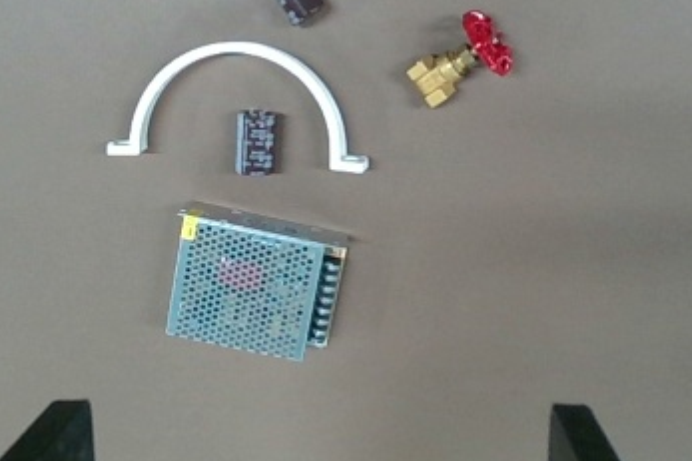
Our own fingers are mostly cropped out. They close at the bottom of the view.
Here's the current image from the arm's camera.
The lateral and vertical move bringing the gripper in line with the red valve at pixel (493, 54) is four inches right and four inches up.
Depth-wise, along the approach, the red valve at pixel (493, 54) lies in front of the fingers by fifteen inches.
